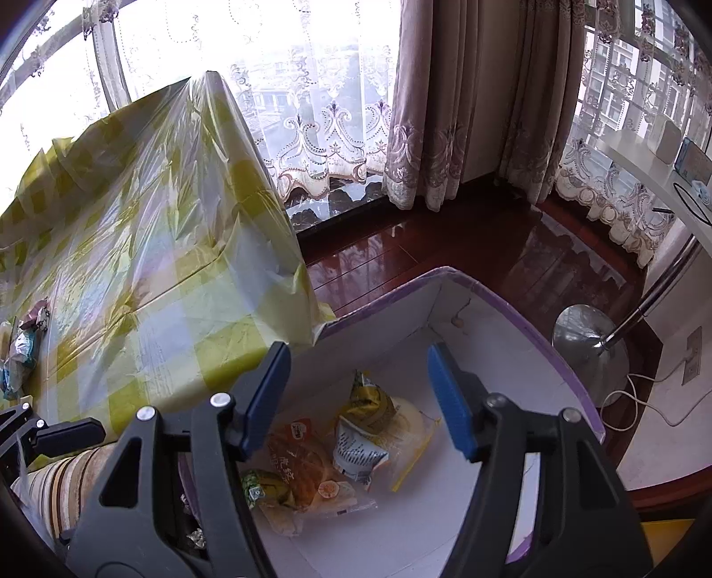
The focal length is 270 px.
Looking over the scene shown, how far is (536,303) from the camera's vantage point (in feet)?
3.290

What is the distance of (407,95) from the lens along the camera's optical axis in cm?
73.8

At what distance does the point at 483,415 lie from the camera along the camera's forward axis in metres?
0.070

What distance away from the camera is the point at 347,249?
3.747 ft

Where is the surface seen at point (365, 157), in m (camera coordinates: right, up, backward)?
(0.025, 0.508, -1.079)

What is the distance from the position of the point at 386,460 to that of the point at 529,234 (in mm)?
1449

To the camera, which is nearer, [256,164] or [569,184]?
[256,164]

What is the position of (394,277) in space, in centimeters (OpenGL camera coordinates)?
(13.4, -0.1, -104.1)

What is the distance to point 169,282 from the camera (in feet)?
0.742

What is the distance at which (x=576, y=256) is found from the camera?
3.854 feet

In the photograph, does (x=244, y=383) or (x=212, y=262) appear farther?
(x=212, y=262)

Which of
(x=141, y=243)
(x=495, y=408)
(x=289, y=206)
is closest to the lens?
(x=495, y=408)

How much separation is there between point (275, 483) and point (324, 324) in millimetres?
160

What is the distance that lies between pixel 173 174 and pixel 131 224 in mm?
96

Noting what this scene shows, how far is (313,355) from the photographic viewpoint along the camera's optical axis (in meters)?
0.238

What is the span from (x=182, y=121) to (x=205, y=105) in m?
0.124

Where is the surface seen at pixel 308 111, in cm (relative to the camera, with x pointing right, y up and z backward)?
(-17.7, 57.6, -81.1)

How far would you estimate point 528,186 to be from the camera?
1173mm

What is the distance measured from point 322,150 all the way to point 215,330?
92.8 centimetres

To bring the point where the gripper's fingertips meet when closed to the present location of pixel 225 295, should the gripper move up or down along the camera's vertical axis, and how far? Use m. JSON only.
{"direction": "up", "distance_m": 0.021}

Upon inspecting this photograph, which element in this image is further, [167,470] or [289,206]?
[289,206]

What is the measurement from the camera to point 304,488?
0.628 ft

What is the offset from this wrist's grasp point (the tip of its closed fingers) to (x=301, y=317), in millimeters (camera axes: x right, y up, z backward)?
(-46, 6, -74)

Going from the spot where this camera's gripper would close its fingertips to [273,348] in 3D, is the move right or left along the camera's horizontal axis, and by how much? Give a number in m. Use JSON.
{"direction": "left", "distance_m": 0.036}

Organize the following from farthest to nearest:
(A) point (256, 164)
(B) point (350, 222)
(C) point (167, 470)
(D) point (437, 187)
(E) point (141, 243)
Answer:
(B) point (350, 222)
(D) point (437, 187)
(E) point (141, 243)
(A) point (256, 164)
(C) point (167, 470)

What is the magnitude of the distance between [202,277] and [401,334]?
22.5 cm

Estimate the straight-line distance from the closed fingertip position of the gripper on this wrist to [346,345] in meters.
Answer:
0.131
